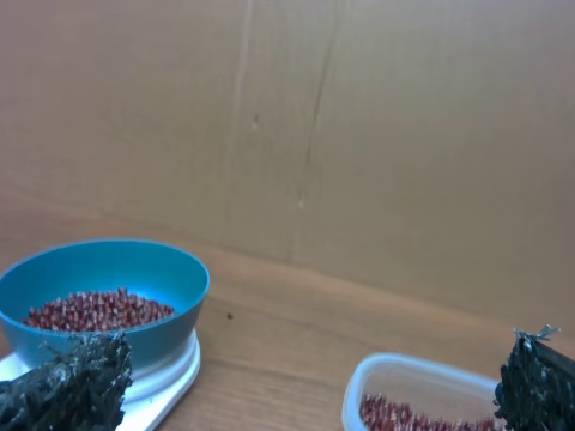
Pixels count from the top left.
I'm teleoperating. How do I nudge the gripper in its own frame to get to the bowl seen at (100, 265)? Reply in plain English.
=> The fingertips will meet the bowl seen at (100, 265) after a gripper-frame move of 9.2 inches to the left, 5.7 inches down and 10.7 inches forward.
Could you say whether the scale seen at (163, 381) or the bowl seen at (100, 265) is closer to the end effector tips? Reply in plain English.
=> Closer one's the scale.
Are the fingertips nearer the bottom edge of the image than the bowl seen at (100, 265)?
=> Yes.
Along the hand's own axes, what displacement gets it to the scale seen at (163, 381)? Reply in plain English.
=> Move the gripper 5.3 inches to the left, 7.7 inches down and 6.6 inches forward.
